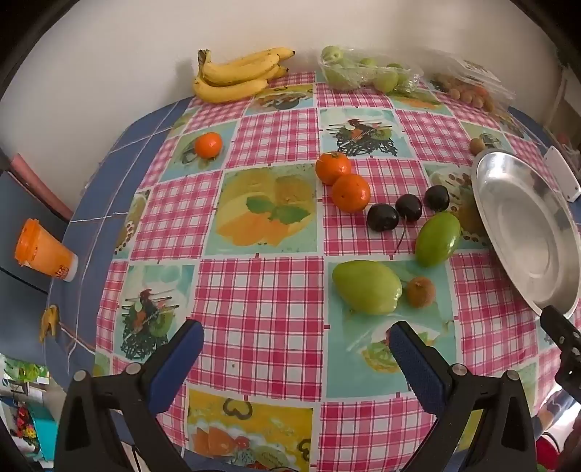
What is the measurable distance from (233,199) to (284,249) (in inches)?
3.64

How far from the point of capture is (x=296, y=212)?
0.733 ft

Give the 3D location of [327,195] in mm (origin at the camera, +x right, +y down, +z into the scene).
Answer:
(35, -63, 226)

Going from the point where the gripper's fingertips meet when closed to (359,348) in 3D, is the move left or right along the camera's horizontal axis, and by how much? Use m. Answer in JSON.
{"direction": "right", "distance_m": 0.052}

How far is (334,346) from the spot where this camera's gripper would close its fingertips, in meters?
0.061

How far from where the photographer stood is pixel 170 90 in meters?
0.405

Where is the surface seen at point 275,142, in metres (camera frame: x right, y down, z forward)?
(-0.026, -0.154, 0.275)

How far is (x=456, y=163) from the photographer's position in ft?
0.724

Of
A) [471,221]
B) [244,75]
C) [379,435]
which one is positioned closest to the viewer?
[379,435]

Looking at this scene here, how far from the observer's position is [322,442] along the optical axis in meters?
0.131

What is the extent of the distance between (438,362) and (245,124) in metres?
0.372

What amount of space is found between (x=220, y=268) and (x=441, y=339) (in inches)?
8.44

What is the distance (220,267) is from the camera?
21.1cm

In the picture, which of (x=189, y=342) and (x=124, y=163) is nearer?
(x=189, y=342)

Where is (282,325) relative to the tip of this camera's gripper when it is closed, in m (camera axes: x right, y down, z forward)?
(-0.010, 0.023, 0.049)

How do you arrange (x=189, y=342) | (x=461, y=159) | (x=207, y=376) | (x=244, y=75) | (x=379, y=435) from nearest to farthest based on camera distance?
(x=189, y=342) → (x=379, y=435) → (x=207, y=376) → (x=461, y=159) → (x=244, y=75)

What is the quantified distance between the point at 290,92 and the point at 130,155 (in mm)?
370

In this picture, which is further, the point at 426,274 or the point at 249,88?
the point at 249,88

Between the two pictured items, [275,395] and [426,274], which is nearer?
[275,395]

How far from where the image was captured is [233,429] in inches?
5.67

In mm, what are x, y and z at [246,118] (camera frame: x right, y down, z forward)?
(-80, -228, 313)

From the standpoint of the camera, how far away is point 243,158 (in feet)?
0.892

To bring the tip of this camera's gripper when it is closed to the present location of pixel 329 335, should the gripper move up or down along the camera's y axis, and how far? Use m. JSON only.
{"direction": "down", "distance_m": 0.029}

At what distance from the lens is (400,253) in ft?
0.620

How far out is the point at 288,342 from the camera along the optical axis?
17.3 centimetres

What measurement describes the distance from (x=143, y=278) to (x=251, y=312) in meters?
0.148

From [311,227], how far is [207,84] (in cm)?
41.1
